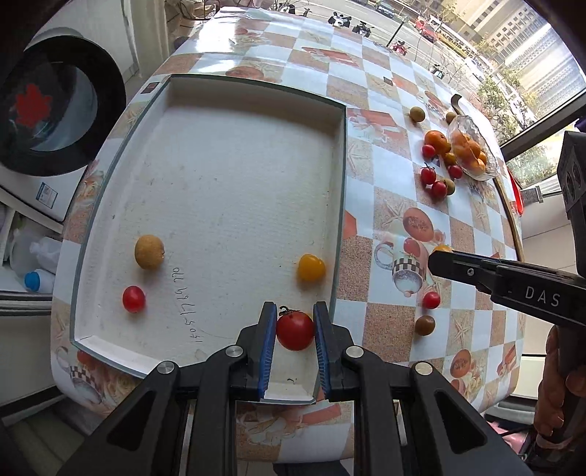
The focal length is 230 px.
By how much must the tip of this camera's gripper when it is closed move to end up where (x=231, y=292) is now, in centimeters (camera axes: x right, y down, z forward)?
(-5.1, 0.0, 4.5)

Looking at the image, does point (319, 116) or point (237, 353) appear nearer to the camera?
point (237, 353)

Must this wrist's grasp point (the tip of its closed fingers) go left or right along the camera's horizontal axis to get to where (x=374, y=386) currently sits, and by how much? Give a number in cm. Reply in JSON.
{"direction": "right", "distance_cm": 2.4}

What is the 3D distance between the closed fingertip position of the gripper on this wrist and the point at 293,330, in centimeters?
1.8

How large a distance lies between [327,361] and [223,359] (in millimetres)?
38

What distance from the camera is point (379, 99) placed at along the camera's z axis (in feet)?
0.921

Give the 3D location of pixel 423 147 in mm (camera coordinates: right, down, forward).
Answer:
(187, -149, 266)

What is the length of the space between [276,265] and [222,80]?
21.0 cm

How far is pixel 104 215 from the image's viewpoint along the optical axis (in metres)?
0.147

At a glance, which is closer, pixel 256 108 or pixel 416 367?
pixel 416 367

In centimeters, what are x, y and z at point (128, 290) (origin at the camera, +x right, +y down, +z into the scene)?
(-13.1, 3.2, 14.0)

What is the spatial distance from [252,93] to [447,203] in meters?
0.293

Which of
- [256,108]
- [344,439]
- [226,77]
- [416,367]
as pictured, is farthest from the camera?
[256,108]

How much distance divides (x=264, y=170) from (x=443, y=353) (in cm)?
29.5

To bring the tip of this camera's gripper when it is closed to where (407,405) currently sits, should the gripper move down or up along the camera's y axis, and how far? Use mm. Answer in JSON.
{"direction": "down", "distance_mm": 18}

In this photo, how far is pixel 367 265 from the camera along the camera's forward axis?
214mm

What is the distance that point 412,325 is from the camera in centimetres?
21.3

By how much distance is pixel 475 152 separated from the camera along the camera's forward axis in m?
0.245

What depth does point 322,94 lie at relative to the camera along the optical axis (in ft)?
0.829

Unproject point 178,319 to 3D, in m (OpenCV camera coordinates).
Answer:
(-0.095, 0.057, 0.160)

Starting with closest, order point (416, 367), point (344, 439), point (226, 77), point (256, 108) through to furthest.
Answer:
point (416, 367), point (344, 439), point (226, 77), point (256, 108)

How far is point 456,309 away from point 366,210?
7.16 inches

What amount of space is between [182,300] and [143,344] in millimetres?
56

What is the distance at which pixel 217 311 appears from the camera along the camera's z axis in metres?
0.169

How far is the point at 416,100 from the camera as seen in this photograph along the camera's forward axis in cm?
31.3

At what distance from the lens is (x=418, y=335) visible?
21.3 cm

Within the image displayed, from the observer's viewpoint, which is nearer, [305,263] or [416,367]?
[416,367]
